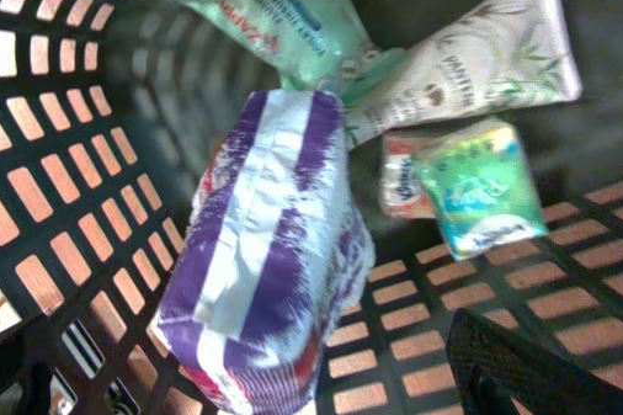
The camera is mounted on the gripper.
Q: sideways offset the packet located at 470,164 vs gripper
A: Right: 11.9 centimeters.
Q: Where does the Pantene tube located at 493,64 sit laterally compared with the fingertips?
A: Right: 12.8 centimeters.
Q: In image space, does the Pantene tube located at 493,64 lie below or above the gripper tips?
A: Above.
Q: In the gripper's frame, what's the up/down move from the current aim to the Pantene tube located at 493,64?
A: Up: 4.1 centimeters.
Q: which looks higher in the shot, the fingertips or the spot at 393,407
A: The fingertips.
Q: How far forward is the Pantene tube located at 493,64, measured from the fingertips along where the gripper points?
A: About 15.1 centimeters.
